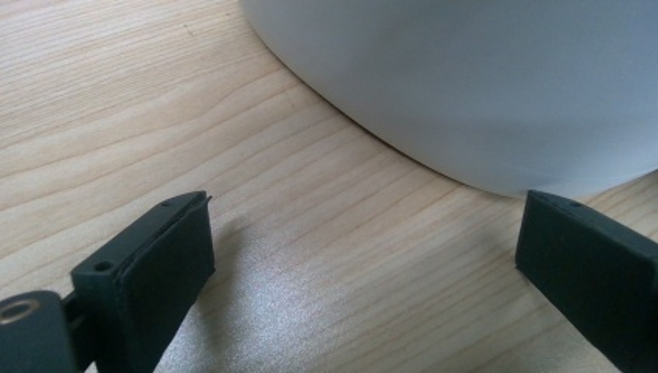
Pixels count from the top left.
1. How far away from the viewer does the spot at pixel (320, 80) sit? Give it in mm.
119 mm
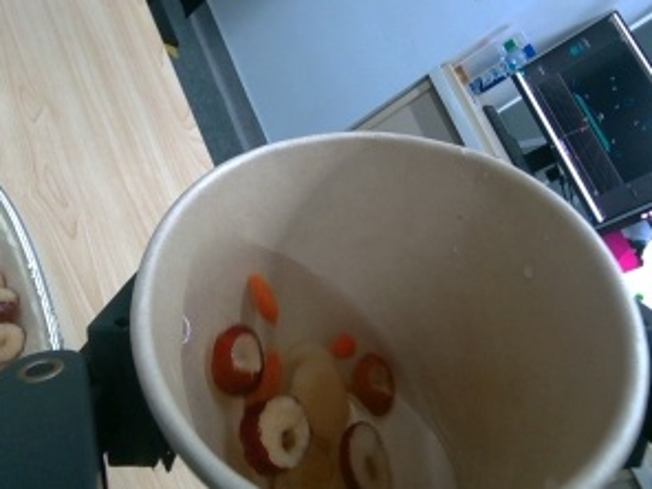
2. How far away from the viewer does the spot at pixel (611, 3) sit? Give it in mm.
1499 mm
